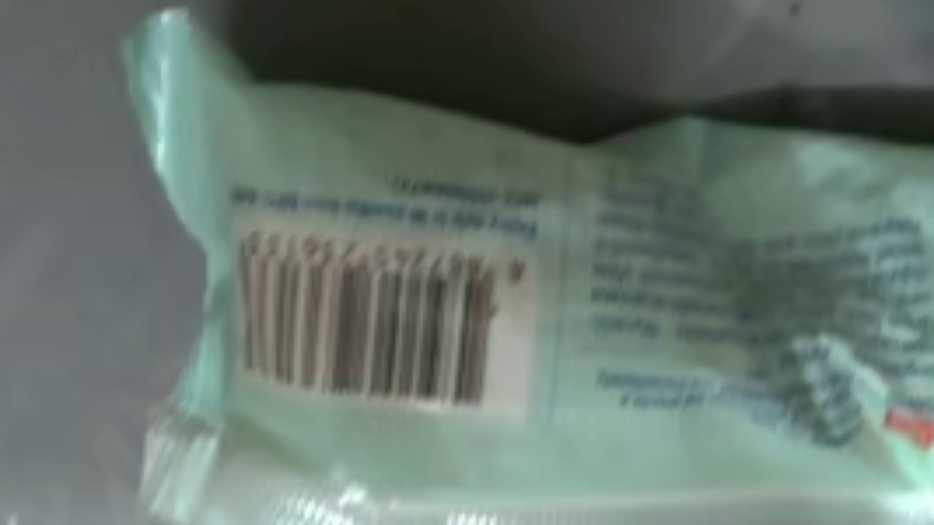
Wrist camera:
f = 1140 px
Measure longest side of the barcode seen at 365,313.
0.9 inches.

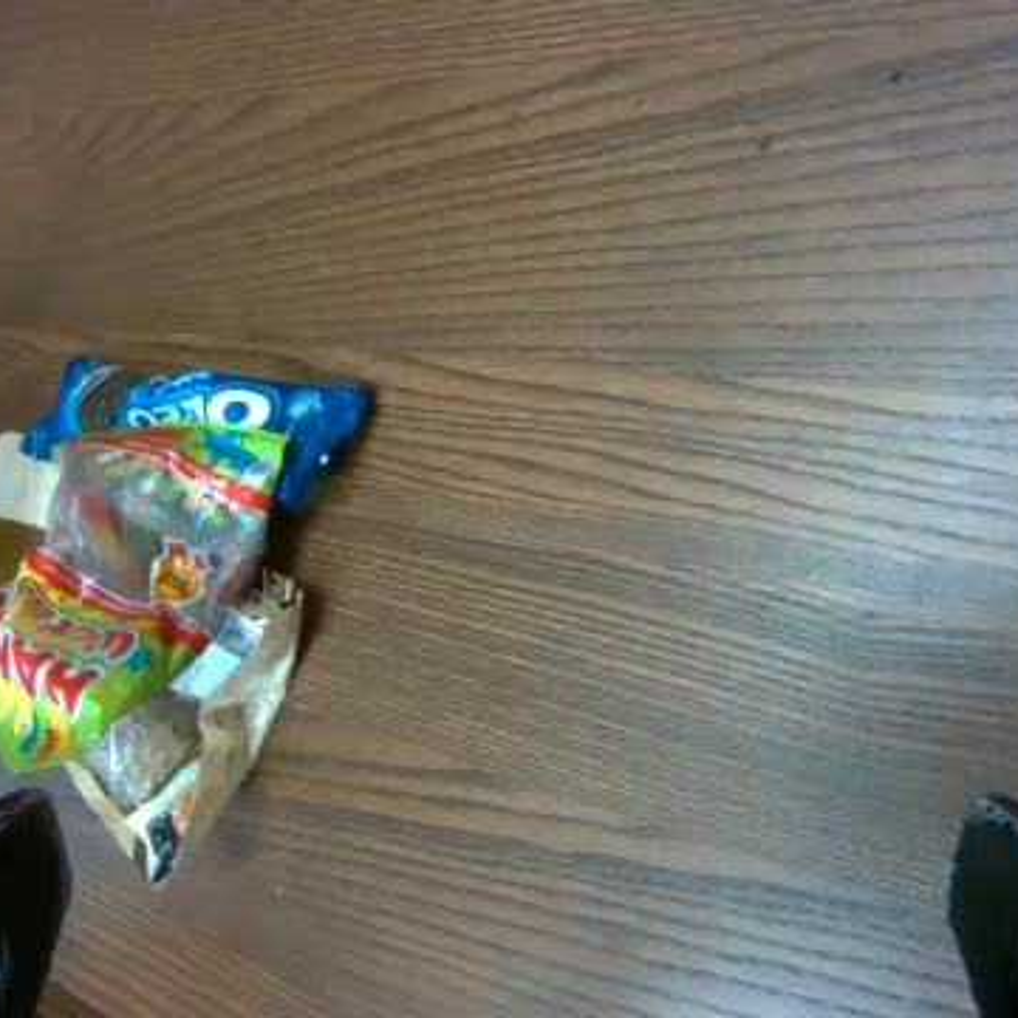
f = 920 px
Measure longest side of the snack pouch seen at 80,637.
6.1 inches.

